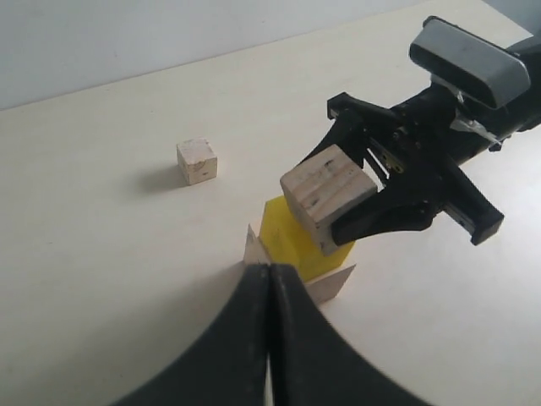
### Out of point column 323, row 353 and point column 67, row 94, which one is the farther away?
point column 67, row 94

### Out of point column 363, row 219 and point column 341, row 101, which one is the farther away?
point column 341, row 101

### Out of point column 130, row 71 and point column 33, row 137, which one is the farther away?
point column 130, row 71

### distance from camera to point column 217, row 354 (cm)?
7.3 cm

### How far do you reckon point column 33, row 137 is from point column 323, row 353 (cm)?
57.4 cm

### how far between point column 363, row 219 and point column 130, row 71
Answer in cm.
48.2 cm

